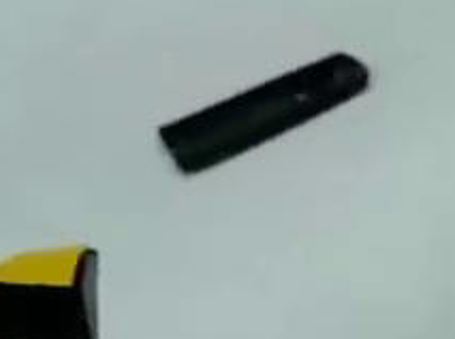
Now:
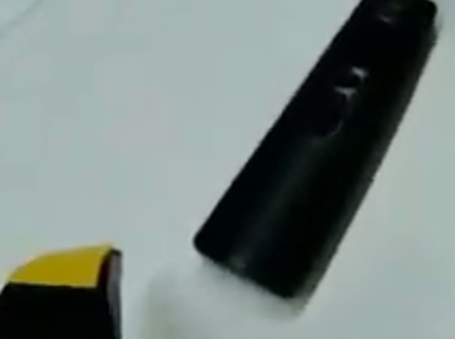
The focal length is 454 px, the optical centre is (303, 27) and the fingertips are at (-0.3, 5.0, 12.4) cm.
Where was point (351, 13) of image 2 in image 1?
[320, 65]
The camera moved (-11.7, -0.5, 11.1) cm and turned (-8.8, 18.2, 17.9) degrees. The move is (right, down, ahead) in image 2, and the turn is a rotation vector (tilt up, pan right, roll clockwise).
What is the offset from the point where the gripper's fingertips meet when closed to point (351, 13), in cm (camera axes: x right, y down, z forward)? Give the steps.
In image 1: (320, 65)
Lens distortion: small
With the camera's turn undone = (320, 65) rotated by (8.8, -18.2, -17.9) degrees = (175, 12)
Disparity in x = 175 - 351 = -176 px
Pixels from centre = 175 - 303 = -128 px
Depth = (focal length × move right - pixels from centre × move ahead) / disparity = (454 × (-11.7) - (-128) × 11.1) / (-176) = (-5311.8 - (-1420.8)) / (-176) = -3891 / (-176) = 22.1 cm
Right of the camera = (x - centre x) × depth / focal length = (351 - 303) × 22.1 / 454 = 2.3 cm
Down from the camera = (y - centre y) × depth / focal length = (13 - 27) × 22.1 / 454 = -0.7 cm
Offset = (right, down, depth) - fingertips = (2.3, -0.7, 22.1) - (-0.3, 5.0, 12.4) = (2.6, -5.7, 9.7) cm
Would closing now pinch that exact spot? no
